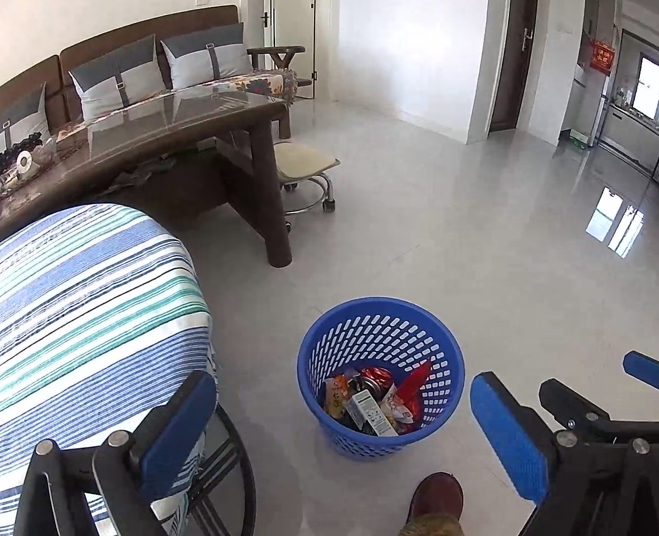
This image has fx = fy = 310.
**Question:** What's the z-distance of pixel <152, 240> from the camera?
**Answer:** 12.2 in

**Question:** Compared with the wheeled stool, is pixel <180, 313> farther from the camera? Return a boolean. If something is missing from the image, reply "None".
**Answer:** False

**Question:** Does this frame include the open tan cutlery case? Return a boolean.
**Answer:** False

